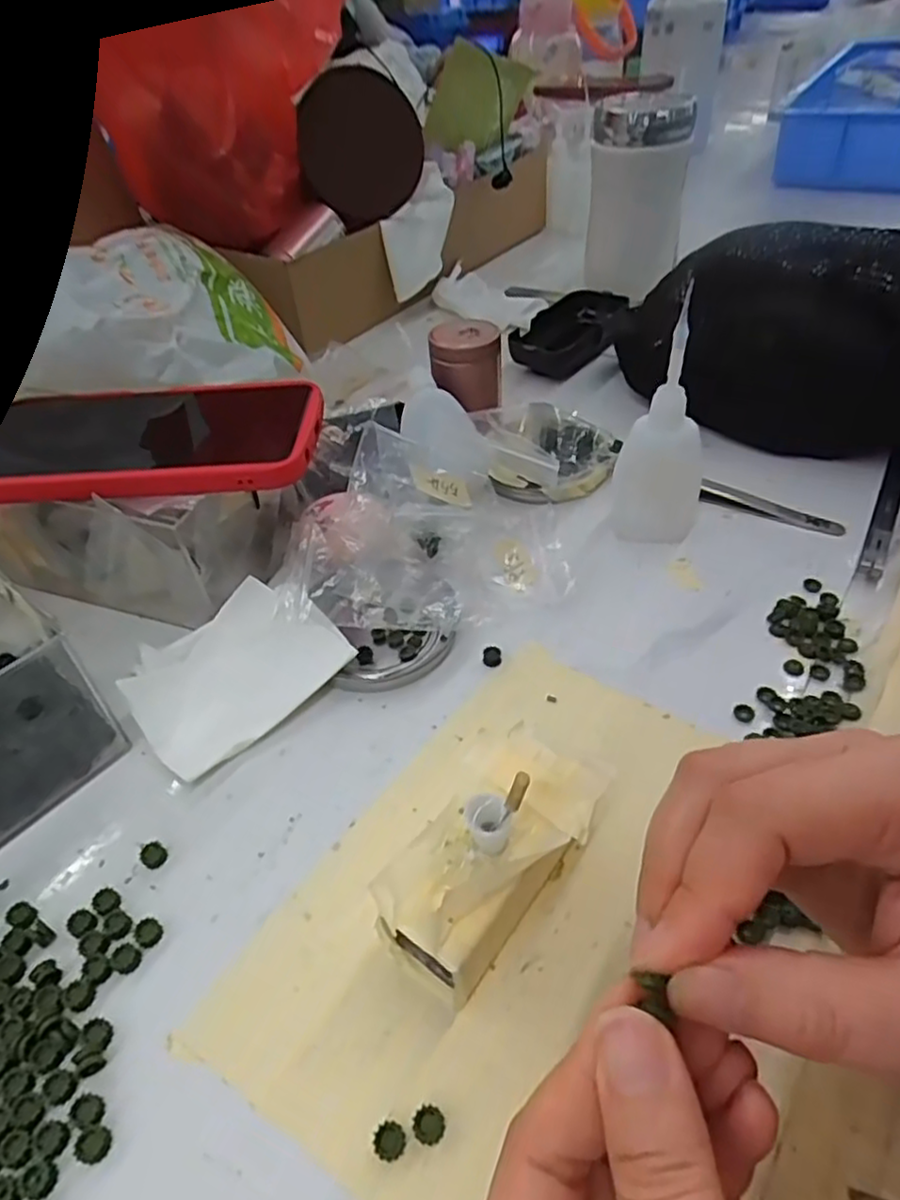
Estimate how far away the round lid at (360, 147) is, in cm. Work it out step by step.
Endpoints: (354, 64), (354, 231)
Actual span ≈ 12.8 cm
Span in the image = 231 - 64 = 167 px
Focal length ≈ 690 px
Depth = focal length × actual span / span in the image = 690 × 12.8 / 167 = 52.9 cm
